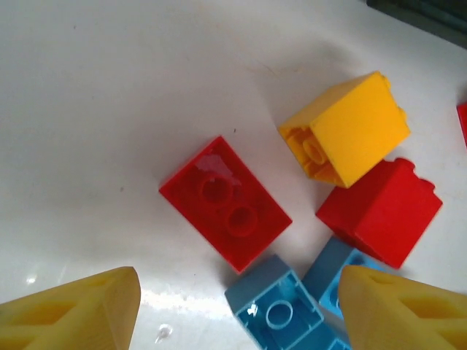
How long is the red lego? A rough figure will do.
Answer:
2 inches
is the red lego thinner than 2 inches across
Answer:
Yes
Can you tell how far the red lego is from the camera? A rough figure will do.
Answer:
5 inches
